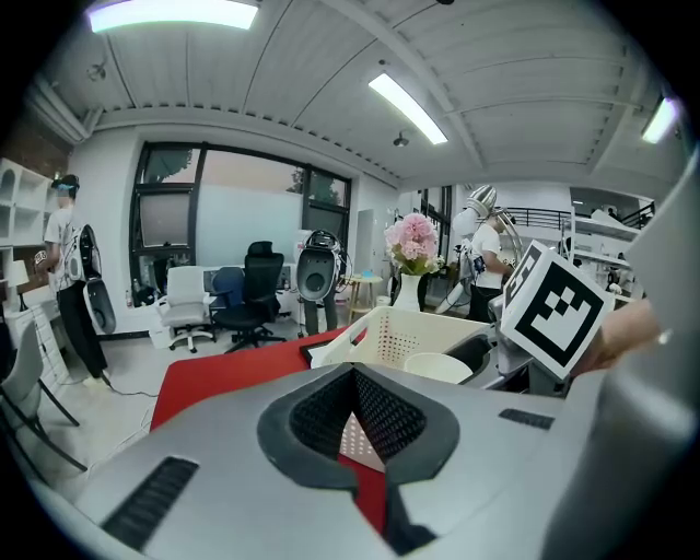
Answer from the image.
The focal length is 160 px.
Q: I'd like the distance from the camera to point <399, 173>. Measure in meters.
A: 3.16 m.
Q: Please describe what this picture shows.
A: A fisheye view past a grey gripper shows a table with a red surface, a cream perforated basket and a vase of flowers, in a bright room with chairs, large windows and people standing in the background.
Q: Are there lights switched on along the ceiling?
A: Yes, there are.
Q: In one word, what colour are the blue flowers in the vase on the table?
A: Pink
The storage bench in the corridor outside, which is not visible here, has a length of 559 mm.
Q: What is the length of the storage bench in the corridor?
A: The storage bench in the corridor is 559 mm long.
Q: In terms of depth, which comes first from the camera: point <380, 417> or the point located at <394, 334>?
A: Point <380, 417>.
